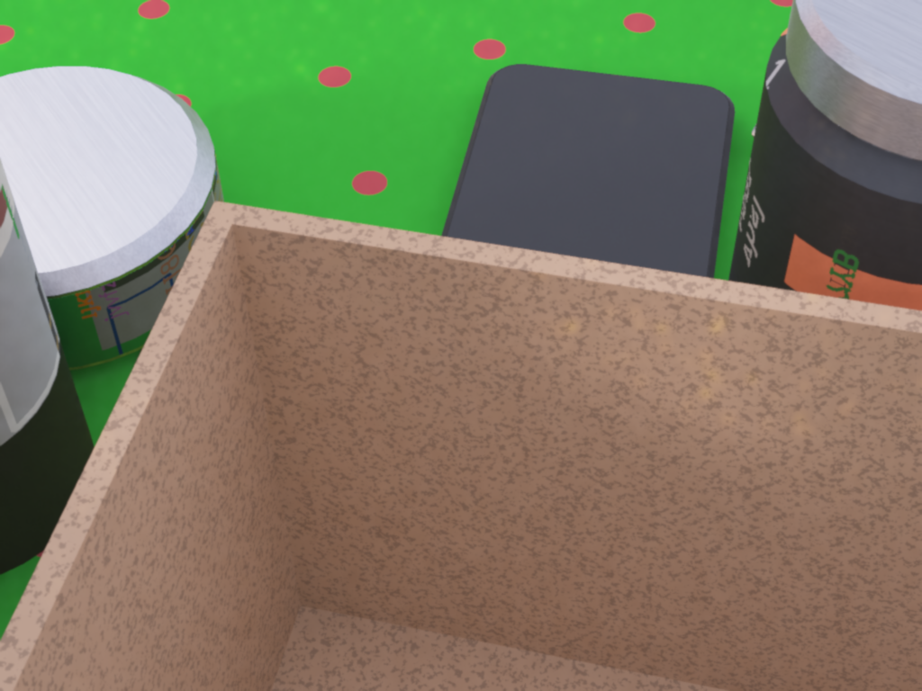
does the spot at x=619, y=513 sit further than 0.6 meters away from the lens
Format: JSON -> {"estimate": false}
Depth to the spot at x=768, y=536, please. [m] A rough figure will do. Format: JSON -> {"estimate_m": 0.27}
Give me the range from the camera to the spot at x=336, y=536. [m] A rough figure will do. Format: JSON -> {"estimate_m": 0.30}
